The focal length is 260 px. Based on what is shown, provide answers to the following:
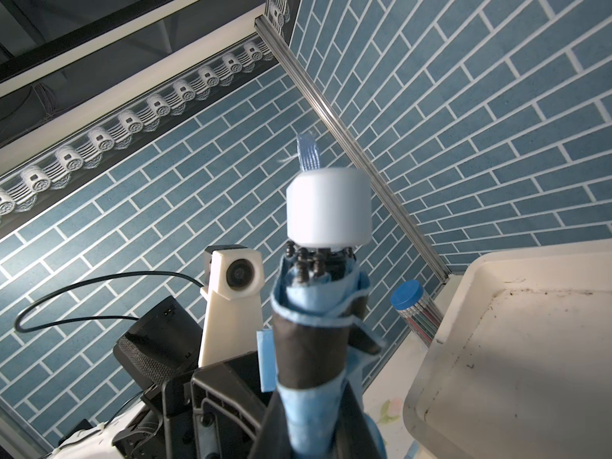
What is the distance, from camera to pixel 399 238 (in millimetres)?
858

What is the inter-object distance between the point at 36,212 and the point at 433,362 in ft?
2.811

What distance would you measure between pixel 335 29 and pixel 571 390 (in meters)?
0.735

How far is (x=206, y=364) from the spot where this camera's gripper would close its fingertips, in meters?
0.109

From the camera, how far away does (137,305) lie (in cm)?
63.6

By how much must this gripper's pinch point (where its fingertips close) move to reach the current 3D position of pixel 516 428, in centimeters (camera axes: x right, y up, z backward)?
(15.0, -8.0, -8.6)

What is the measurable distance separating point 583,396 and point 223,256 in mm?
262

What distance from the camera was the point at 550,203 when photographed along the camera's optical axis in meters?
0.531

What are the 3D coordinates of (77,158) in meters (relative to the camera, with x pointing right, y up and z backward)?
(-0.553, 0.159, -0.632)

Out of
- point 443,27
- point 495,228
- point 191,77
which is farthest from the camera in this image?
point 191,77

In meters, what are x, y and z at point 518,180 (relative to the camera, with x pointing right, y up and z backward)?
(0.450, 0.096, -0.546)

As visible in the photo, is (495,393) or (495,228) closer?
(495,393)

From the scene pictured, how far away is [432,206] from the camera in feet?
2.498

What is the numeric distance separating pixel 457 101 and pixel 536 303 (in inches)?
16.94

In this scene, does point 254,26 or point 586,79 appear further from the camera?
point 254,26

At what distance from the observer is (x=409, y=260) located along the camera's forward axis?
855 mm

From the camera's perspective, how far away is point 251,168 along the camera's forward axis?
2.471 ft

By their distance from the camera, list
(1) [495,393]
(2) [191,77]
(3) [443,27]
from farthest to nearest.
(2) [191,77], (3) [443,27], (1) [495,393]

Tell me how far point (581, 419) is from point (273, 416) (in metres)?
0.218

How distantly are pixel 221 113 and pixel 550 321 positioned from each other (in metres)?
0.800

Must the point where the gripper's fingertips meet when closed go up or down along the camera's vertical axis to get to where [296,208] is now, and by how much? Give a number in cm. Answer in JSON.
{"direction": "up", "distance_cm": 5.8}

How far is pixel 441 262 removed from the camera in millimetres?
866

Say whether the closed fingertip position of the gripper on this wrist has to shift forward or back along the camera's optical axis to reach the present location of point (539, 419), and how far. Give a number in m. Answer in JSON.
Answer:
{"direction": "forward", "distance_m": 0.082}

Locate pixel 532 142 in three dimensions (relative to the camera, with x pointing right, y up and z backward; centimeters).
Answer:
(42.7, 15.2, -48.8)

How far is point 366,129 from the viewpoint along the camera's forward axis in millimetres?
769

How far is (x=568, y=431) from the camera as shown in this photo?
160 mm
